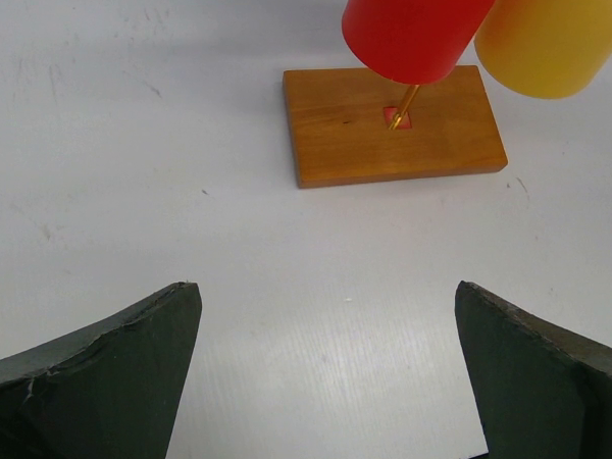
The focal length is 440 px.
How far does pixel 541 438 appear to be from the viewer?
85 mm

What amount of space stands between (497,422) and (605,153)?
0.491 m

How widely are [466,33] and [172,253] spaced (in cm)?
28.7

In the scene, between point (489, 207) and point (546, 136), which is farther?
point (546, 136)

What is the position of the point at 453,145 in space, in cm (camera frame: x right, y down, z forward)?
(14.9, -8.5, 44.0)

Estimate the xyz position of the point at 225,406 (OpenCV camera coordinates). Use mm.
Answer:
(-64, 142, 356)

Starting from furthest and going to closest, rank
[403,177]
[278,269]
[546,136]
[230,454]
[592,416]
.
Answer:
[546,136], [403,177], [278,269], [230,454], [592,416]

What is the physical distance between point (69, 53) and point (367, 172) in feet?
1.048

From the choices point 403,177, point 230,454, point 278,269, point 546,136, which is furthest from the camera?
point 546,136

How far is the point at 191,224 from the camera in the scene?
1.332 feet

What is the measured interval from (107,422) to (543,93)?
0.301 metres

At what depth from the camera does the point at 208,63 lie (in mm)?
467

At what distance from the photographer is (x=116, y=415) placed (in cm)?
9.4

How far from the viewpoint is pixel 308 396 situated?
1.193ft

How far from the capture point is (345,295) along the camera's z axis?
396 mm

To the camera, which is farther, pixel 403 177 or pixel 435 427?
pixel 403 177

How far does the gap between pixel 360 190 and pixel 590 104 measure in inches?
12.21

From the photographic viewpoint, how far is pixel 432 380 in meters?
0.377

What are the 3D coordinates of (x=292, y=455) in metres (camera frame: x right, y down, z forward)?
(-0.011, 0.179, 0.348)

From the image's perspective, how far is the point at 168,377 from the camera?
0.405ft

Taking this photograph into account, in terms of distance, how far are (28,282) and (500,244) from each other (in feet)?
1.399

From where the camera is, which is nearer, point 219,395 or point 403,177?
point 219,395

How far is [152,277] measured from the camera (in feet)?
1.267
